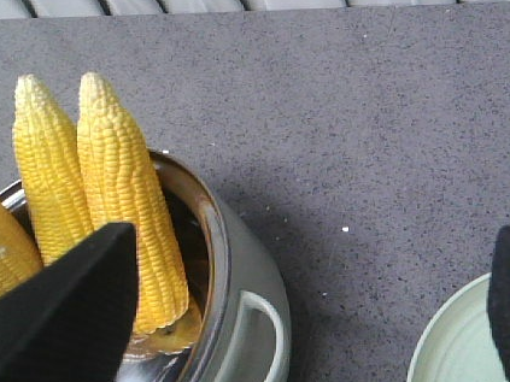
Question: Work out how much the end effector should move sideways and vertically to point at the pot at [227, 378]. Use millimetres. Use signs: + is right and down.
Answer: -48, +180

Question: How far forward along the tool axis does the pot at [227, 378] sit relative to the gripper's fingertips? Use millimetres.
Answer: 155

